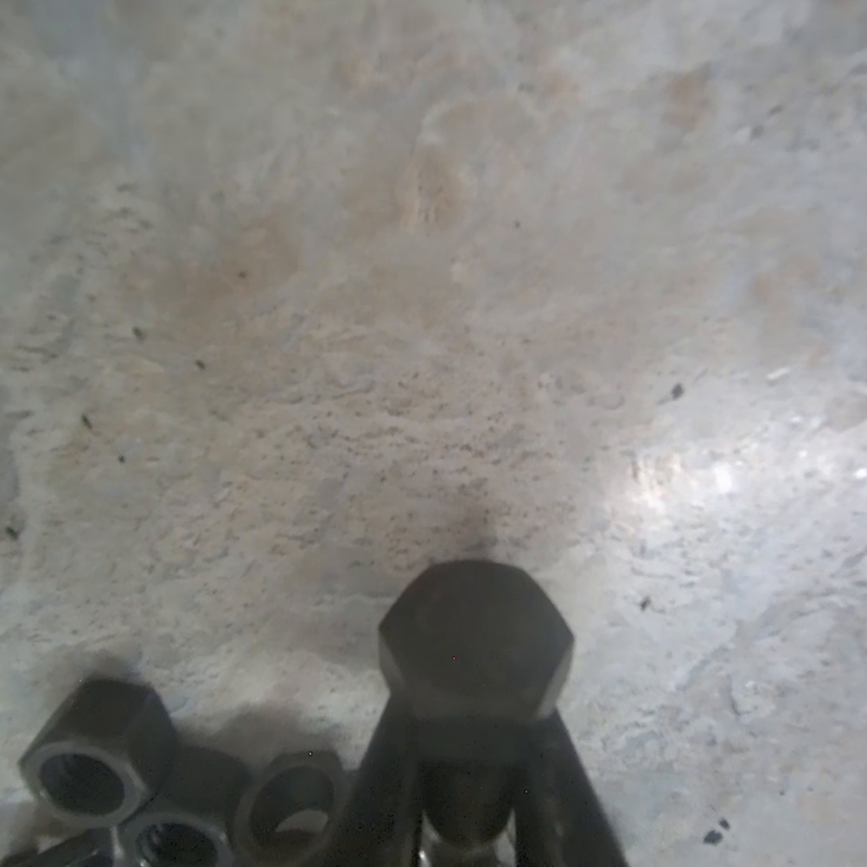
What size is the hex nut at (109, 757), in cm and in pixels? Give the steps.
Actual span ≈ 2.2 cm
Edge pixels: (56, 710), (152, 796)
Span in pixels = sqrt((152 - 56)^2 + (796 - 710)^2) = 129 px
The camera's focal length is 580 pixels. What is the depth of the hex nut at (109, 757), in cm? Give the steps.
Depth = focal length * actual span / span in pixels = 580 * 2.2 / 129 = 9.9 cm
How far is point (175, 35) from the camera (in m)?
0.073
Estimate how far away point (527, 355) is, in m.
0.086
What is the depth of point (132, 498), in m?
0.095
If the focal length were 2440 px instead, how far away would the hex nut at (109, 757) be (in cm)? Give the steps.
Depth = focal length * actual span / span in pixels = 2440 * 2.2 / 129 = 41.6 cm
